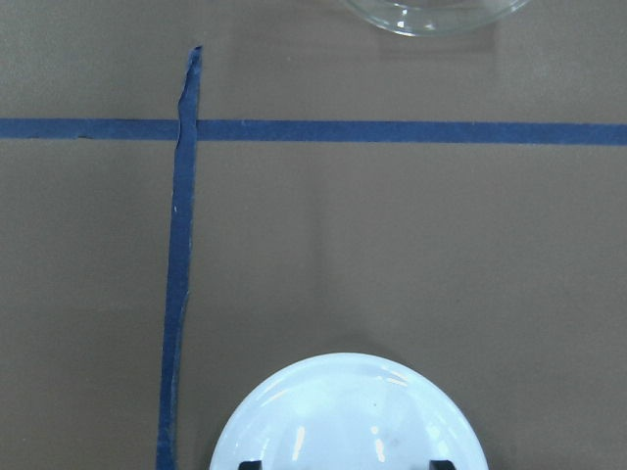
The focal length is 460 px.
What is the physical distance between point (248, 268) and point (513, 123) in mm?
133

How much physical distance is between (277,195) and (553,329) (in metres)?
0.129

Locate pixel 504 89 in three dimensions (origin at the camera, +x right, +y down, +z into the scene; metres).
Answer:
(0.085, -0.066, 0.203)

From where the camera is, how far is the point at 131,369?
19.3 cm

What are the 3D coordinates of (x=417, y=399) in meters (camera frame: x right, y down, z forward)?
(0.041, 0.063, 0.179)

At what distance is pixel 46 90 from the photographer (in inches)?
8.28

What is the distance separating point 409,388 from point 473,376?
3.0 cm

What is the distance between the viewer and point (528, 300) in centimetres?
19.1

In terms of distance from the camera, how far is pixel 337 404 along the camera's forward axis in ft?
0.599

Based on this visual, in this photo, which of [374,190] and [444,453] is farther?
[374,190]

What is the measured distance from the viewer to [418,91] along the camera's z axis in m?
0.204

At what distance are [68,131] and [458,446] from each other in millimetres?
214

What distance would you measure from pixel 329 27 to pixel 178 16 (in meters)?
0.071

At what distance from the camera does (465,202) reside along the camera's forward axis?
197mm

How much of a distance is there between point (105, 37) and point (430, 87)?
0.152 meters

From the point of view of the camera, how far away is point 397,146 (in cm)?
20.1

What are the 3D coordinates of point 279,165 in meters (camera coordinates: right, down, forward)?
(-0.015, -0.032, 0.202)

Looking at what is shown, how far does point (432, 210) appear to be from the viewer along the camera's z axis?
0.647 feet

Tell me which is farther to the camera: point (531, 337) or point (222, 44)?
point (222, 44)

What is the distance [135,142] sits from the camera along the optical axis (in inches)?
8.09
